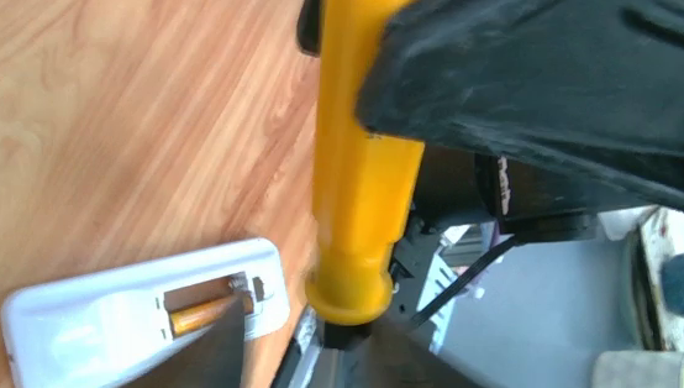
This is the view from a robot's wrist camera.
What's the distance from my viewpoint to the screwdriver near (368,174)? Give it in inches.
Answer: about 3.3 inches
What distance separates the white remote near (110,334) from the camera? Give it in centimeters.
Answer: about 20.6 centimeters
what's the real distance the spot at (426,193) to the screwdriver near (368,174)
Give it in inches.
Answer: about 11.0 inches
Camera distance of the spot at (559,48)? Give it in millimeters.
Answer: about 73 millimeters
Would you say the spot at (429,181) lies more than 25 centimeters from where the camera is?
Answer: yes
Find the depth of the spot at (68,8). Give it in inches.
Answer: about 9.2 inches
